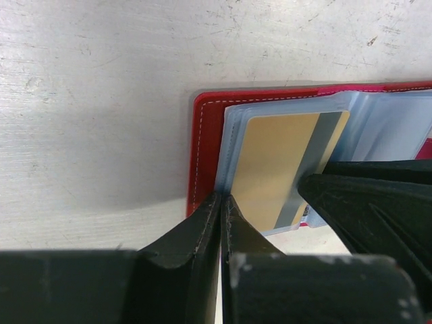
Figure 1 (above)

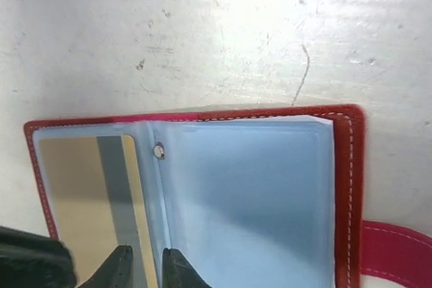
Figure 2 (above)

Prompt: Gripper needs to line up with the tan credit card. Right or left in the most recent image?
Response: left

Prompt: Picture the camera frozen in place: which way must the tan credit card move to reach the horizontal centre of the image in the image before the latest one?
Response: left

